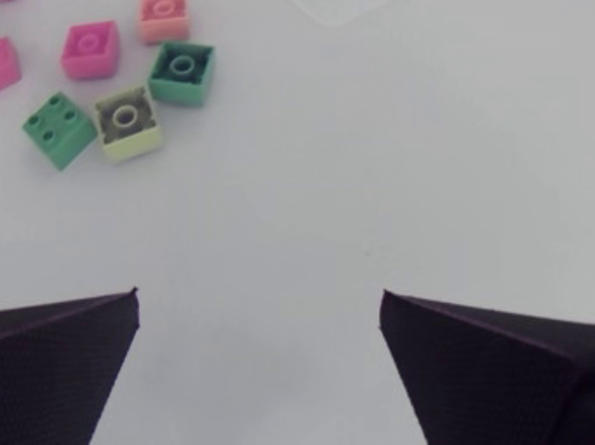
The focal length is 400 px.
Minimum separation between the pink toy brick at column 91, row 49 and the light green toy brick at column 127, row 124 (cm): 2.8 cm
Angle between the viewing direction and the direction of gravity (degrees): 20 deg
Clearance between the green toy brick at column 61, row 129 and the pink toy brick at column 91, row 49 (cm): 2.3 cm
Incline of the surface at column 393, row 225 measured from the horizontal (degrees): 0 deg
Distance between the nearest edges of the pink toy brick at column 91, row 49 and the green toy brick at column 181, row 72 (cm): 2.8 cm
